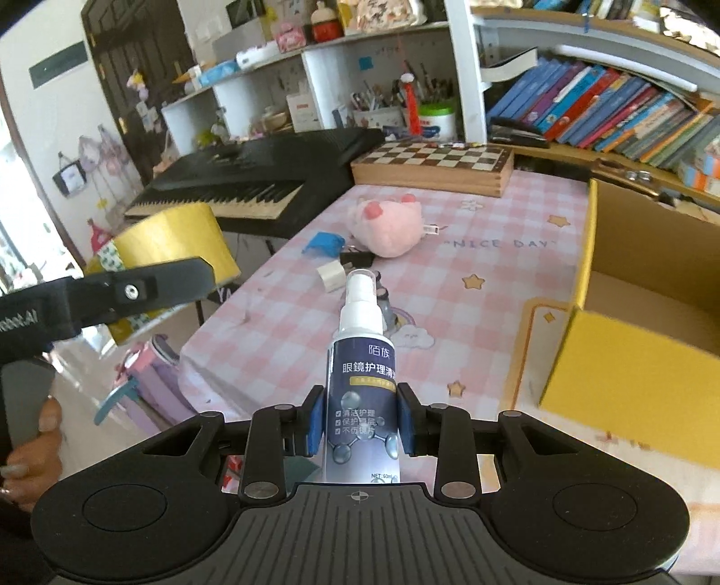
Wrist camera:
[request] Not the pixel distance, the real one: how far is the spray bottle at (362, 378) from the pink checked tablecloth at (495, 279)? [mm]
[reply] 297
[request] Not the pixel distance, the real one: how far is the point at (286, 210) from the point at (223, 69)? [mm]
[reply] 715
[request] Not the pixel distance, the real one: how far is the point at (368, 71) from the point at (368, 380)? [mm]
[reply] 1029
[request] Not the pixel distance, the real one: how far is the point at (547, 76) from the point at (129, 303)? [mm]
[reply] 745
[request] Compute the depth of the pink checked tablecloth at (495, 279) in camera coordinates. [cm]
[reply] 36.6
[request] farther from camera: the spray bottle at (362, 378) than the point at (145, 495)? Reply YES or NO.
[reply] YES
